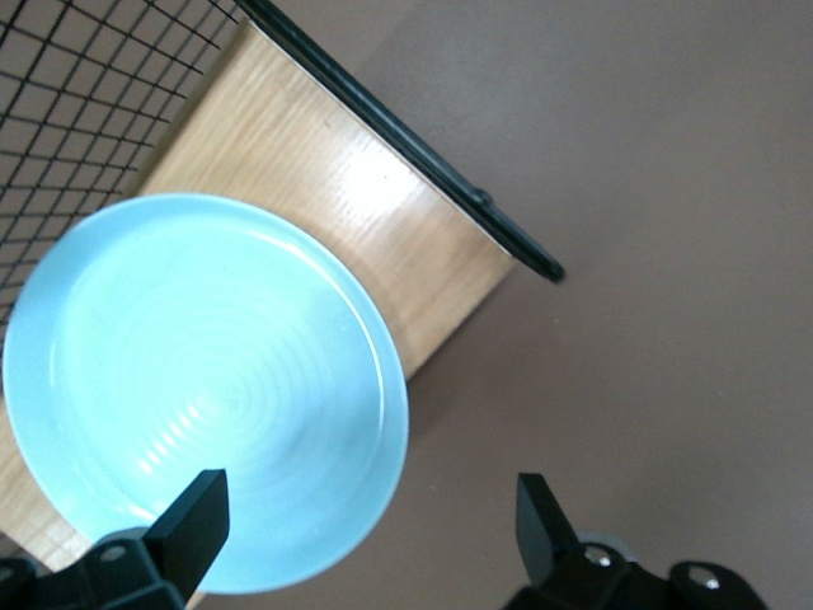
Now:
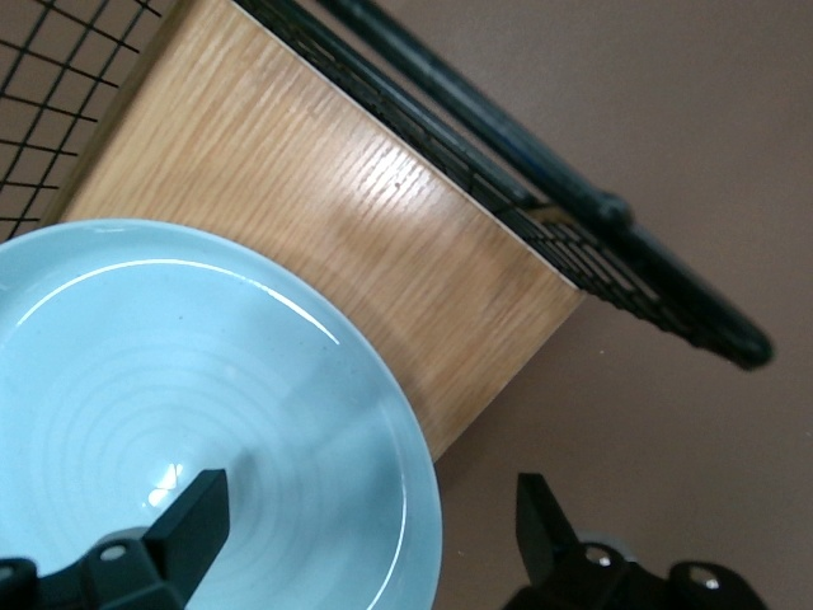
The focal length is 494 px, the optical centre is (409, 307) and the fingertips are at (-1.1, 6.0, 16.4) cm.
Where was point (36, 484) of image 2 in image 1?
[112, 388]
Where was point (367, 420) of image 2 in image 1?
[358, 348]
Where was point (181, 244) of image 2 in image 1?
[228, 213]
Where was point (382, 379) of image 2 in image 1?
[371, 316]
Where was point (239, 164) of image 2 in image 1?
[272, 157]
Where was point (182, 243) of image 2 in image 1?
[229, 212]
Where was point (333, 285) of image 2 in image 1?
[337, 247]
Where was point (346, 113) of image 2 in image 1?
[350, 124]
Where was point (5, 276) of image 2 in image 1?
[100, 233]
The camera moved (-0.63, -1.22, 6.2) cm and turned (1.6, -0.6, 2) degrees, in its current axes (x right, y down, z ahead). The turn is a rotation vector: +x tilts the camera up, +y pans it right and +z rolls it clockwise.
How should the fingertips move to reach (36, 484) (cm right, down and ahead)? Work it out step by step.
In image 1: (112, 388)
Lens distortion: small
Without the rotation = (112, 388) rotated by (-1.6, 0.6, -2) degrees = (121, 412)
Parallax in x = 121 − 36 = 85 px
Pixels from centre = 121 − 409 = -288 px
Depth = (focal length × move right − pixels from centre × move ahead) / parallax = (494 × (-0.63) − (-288) × 6.2) / 85 = (-311.22 − (-1785.6)) / 85 = 1474.38 / 85 = 17.3 cm
Right of the camera ≈ -13.2 cm
Down from the camera ≈ 6.4 cm
Offset = (right, down, depth) − fingertips = (-13.2, 6.4, 17.3) − (-1.1, 6.0, 16.4) = (-12.1, 0.4, 0.9) cm
Between the fingers? no
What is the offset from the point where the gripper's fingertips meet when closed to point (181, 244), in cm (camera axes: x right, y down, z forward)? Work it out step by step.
In image 1: (228, 213)
Lens distortion: small
Without the rotation = (228, 213) rotated by (-1.6, 0.6, -2) degrees = (232, 234)
Parallax in x = 232 − 181 = 51 px
Pixels from centre = 232 − 409 = -177 px
Depth = (focal length × move right − pixels from centre × move ahead) / parallax = (494 × (-0.63) − (-177) × 6.2) / 51 = (-311.22 − (-1097.4)) / 51 = 786.18 / 51 = 15.4 cm
Right of the camera = (x − centre x) × depth / focal length = (181 − 409) × 15.4 / 494 = -7.1 cm
Down from the camera = (y − centre y) × depth / focal length = (244 − 307) × 15.4 / 494 = -2.0 cm
Offset = (right, down, depth) − fingertips = (-7.1, -2.0, 15.4) − (-1.1, 6.0, 16.4) = (-6.0, -8.0, -1.0) cm
Between the fingers? no
